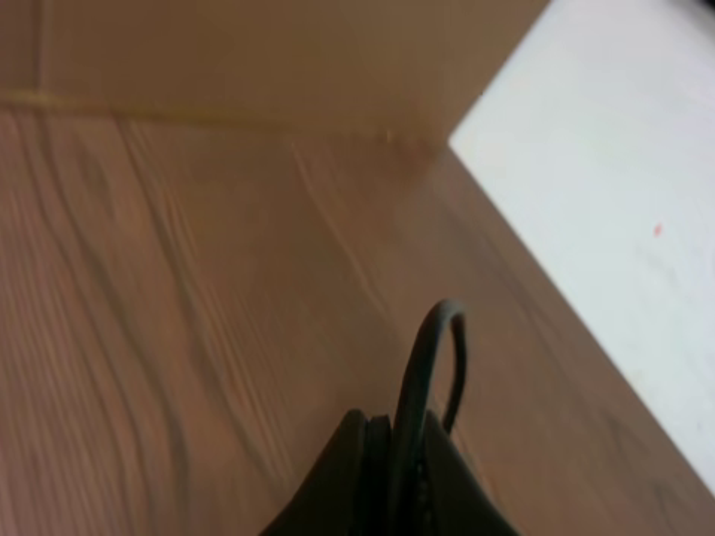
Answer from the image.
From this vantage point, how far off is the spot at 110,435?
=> About 13.4in.
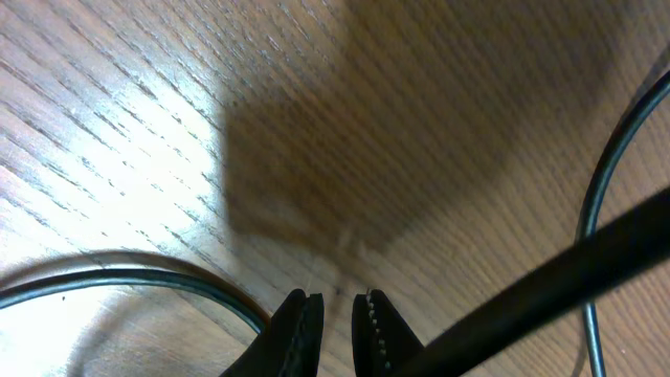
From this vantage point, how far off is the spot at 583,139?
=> About 4.4in.
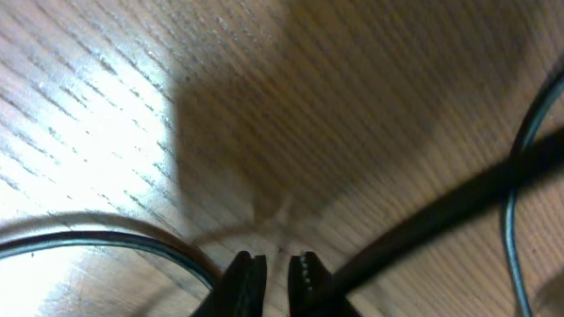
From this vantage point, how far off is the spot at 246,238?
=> About 4.4in.
